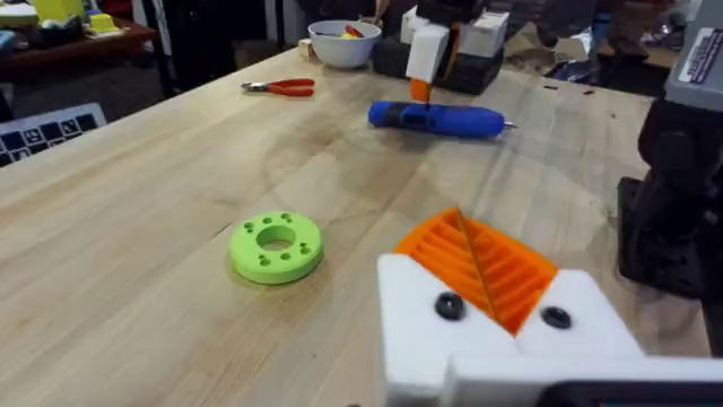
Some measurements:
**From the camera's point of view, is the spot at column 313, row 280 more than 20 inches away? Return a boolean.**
False

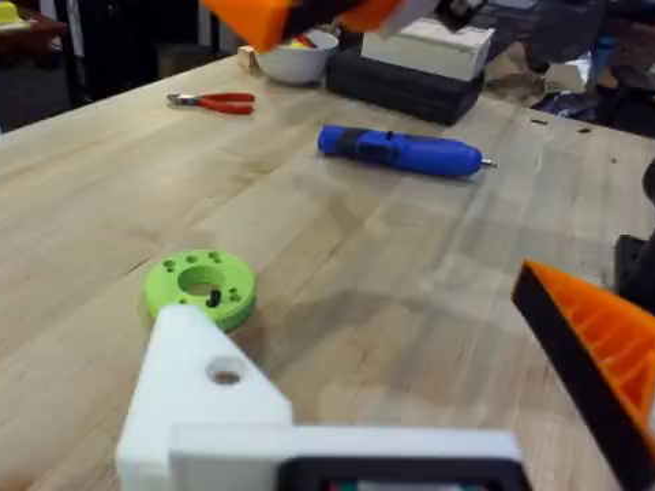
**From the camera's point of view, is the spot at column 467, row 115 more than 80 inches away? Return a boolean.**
False

